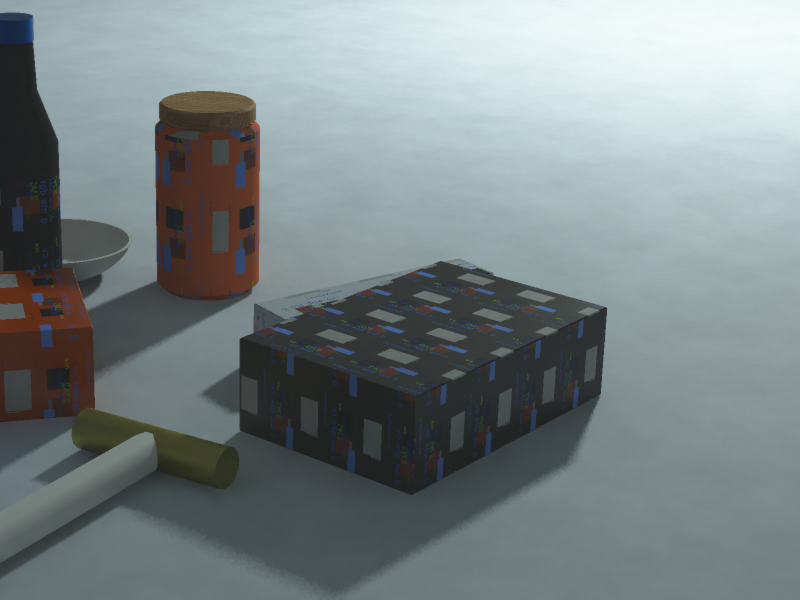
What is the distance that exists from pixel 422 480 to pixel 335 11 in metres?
1.54

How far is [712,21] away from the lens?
2.59m

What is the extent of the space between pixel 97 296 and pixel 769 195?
2.265ft

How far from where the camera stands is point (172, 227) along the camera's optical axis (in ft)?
4.63

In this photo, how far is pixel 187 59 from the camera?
2.24 meters

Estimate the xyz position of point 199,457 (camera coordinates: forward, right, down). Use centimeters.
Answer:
(110.7, -12.2, 9.6)

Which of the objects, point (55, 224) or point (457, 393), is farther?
point (55, 224)

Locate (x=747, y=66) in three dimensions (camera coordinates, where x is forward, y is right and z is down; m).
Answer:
(2.312, 0.443, -0.298)

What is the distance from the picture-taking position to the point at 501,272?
1.52 m

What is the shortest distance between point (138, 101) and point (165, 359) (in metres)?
0.78

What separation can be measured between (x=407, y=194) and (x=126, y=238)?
334 millimetres

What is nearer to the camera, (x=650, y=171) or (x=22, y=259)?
(x=22, y=259)

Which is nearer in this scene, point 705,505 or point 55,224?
point 705,505

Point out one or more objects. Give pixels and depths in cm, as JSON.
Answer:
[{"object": "box", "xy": [421, 373], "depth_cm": 112.8}, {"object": "hammer", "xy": [112, 473], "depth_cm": 108.5}]

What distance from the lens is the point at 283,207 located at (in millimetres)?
1672

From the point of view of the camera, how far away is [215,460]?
3.616 ft

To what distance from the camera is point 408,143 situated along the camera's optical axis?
1901mm

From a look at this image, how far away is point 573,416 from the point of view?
1239 millimetres
